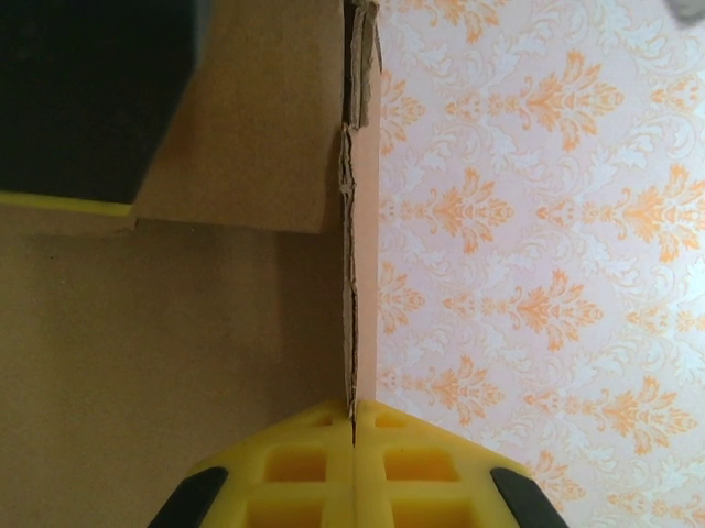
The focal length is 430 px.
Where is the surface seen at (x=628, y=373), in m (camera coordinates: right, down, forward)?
(0.190, 0.079, 0.298)

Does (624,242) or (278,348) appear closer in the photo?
(278,348)

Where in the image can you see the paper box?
[220,352]

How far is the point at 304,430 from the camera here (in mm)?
76

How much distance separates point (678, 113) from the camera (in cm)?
25.8

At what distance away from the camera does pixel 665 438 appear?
300mm

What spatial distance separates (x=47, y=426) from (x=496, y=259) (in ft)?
0.89

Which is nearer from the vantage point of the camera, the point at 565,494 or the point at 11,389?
the point at 11,389

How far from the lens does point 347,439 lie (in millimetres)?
73

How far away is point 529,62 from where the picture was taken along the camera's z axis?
0.911ft

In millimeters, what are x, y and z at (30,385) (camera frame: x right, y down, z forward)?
(-119, 46, 155)

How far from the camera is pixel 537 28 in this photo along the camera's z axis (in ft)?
0.89

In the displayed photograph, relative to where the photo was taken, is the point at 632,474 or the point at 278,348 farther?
the point at 632,474

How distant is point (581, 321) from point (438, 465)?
0.27m

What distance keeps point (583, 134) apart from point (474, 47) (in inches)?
3.62

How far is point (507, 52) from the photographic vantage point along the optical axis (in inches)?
11.04

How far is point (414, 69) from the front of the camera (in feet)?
0.99
